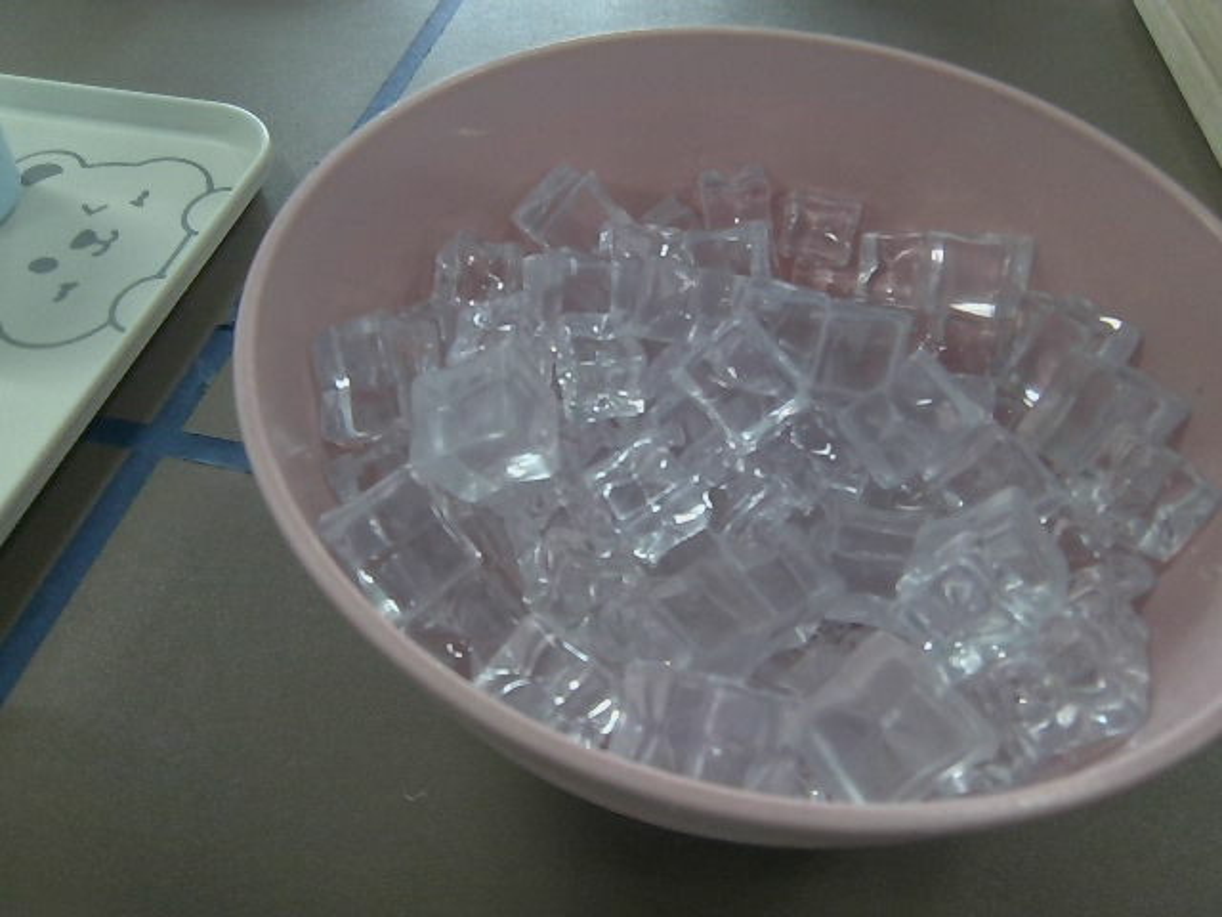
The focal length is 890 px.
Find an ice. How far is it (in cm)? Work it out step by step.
Position in the image: (485, 434)
Edges: (460, 363), (503, 488)
Span in the image = √((503 − 460)² + (488 − 363)²) = 132 px
True span ≈ 2.8 cm
Depth = focal length × true span / span in the image = 890 × 2.8 / 132 = 18.9 cm
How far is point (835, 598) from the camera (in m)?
0.186
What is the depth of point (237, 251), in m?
0.315
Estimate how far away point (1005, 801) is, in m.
0.115
